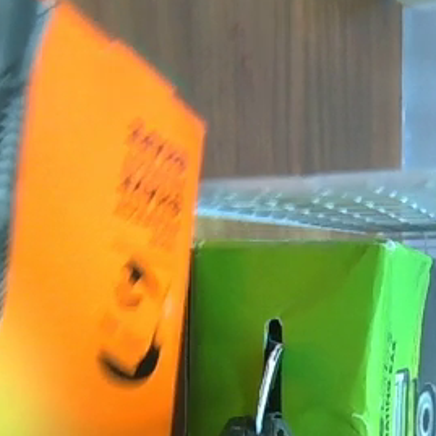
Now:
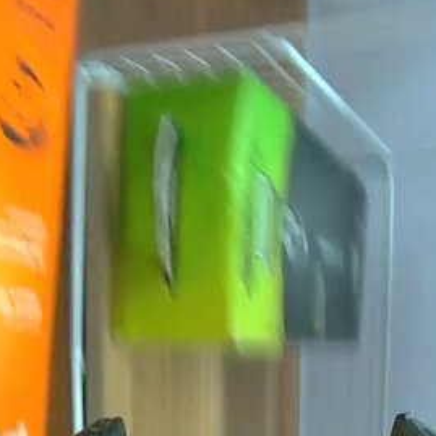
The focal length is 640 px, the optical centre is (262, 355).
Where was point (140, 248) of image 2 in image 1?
out of view
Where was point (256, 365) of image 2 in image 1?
out of view
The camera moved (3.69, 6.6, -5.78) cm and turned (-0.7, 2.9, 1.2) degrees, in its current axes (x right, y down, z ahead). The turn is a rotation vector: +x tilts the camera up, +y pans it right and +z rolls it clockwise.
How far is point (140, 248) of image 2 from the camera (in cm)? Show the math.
Same point in image 1: out of view, so can't triangulate
Estimated depth ~ 23.6 cm
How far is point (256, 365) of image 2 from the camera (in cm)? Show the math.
Same point in image 1: out of view, so can't triangulate
Estimated depth ~ 39.5 cm
